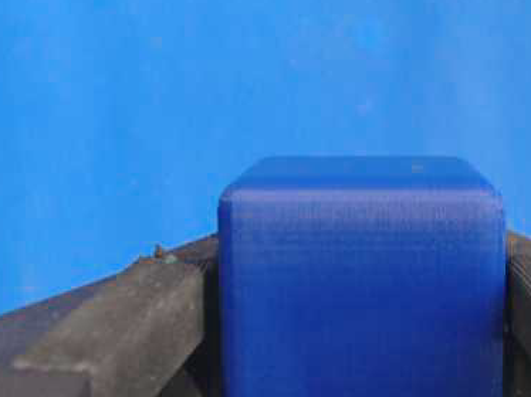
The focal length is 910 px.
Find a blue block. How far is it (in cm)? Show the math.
Location: (361, 278)
Opposite edges: (220, 298), (503, 298)
Span in pixels = 503 - 220 = 283 px
Physical span: about 4.1 cm
Depth = focal length * physical span / span in pixels = 910 * 4.1 / 283 = 13.2 cm
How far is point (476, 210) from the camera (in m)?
0.130
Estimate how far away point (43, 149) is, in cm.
36.3
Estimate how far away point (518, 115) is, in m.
0.367
